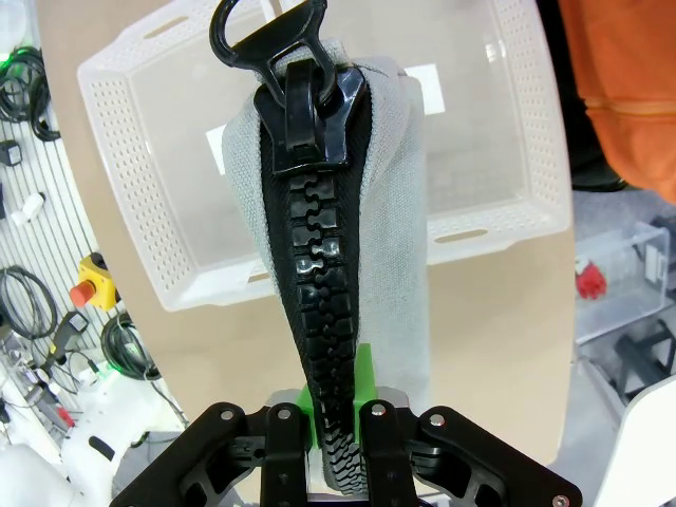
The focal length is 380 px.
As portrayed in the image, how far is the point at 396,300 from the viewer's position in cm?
15.1

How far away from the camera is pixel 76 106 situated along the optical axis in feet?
1.244

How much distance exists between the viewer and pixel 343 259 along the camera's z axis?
0.302 ft

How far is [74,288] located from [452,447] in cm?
64.2

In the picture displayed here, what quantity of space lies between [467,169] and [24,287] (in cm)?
87.8

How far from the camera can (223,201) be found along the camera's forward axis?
1.343 feet

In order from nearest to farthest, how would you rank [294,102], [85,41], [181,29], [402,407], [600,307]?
[294,102]
[402,407]
[181,29]
[85,41]
[600,307]

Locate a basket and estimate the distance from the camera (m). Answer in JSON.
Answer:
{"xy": [116, 186], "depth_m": 0.342}

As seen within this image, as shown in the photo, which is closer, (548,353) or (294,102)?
(294,102)

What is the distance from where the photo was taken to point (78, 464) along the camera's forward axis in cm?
46.4

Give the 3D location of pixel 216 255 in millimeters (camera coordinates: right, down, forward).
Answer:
(-150, -7, 436)

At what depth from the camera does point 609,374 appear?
1.521m

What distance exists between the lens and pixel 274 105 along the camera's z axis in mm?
91

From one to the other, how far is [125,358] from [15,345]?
40.7cm

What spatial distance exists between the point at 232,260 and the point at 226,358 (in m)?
0.152

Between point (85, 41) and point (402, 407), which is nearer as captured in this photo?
point (402, 407)

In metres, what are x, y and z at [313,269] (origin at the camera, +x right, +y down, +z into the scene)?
(-0.007, 0.002, 0.092)

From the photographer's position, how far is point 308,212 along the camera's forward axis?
88mm

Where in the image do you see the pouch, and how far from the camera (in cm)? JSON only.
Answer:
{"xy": [390, 254], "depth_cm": 14.0}
